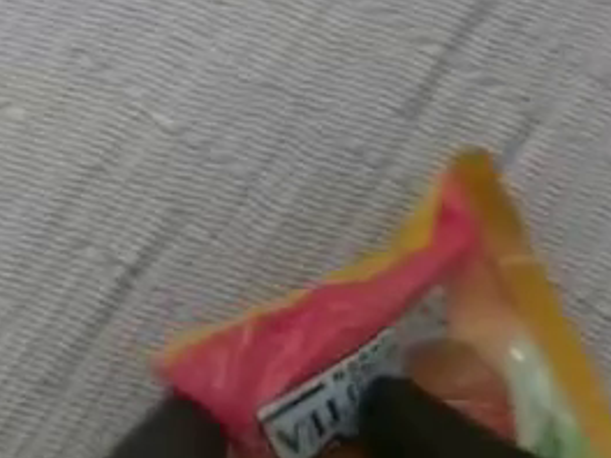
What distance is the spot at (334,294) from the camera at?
Roughly 9.5 cm from the viewpoint.
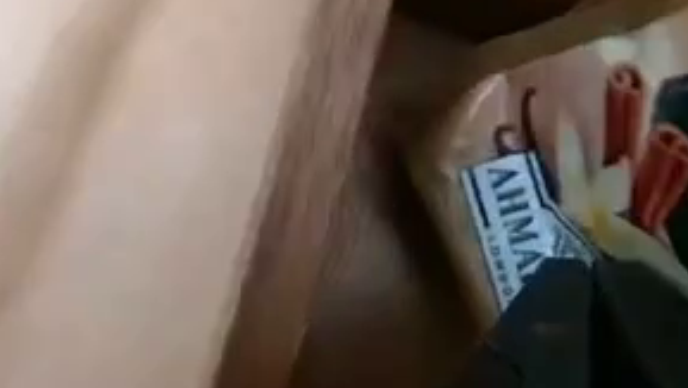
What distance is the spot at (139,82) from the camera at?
Roughly 13.2 cm from the viewpoint.
